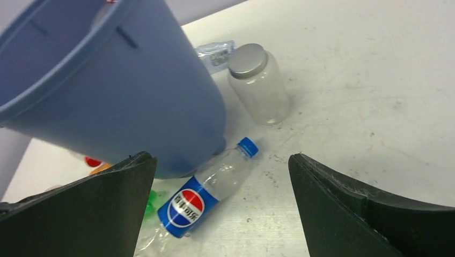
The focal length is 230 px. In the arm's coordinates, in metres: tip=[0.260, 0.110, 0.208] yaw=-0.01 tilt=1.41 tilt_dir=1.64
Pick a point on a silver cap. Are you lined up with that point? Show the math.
Silver cap: at (247, 62)
Where the gripper would land if it went straight down: (287, 212)
Offset right in the picture ≈ -0.006 m
Offset up in the picture ≈ 0.166 m
Picture right, in the arm's axes = (cos(yaw), sin(yaw)) = (cos(-0.01), sin(-0.01)) = (1.000, -0.010)
Picture up, in the arm's axes = (-sin(yaw), cos(yaw)) = (0.010, 1.000)
Move = offset right × picture right + offset up × picture up = -0.006 × (1.000, -0.010) + 0.166 × (0.010, 1.000) = (-0.004, 0.166) m
Target = tip + move = (0.260, 0.110) + (-0.004, 0.166) = (0.256, 0.276) m
Distance to move = √((-0.004)² + 0.166²) = 0.166 m
Lined up (within 0.02 m)? 0.166 ≥ 0.02, so no
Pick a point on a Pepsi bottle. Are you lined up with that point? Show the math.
Pepsi bottle: at (215, 182)
Where the gripper would land if it went straight down: (287, 212)
Offset right in the picture ≈ -0.089 m
Offset up in the picture ≈ 0.041 m
Picture right, in the arm's axes = (cos(yaw), sin(yaw)) = (cos(-0.01), sin(-0.01)) = (1.000, -0.010)
Picture up, in the arm's axes = (-sin(yaw), cos(yaw)) = (0.010, 1.000)
Move = offset right × picture right + offset up × picture up = -0.089 × (1.000, -0.010) + 0.041 × (0.010, 1.000) = (-0.089, 0.042) m
Target = tip + move = (0.260, 0.110) + (-0.089, 0.042) = (0.171, 0.152) m
Distance to move = √((-0.089)² + 0.042²) = 0.098 m
Lined up (within 0.02 m)? 0.098 ≥ 0.02, so no
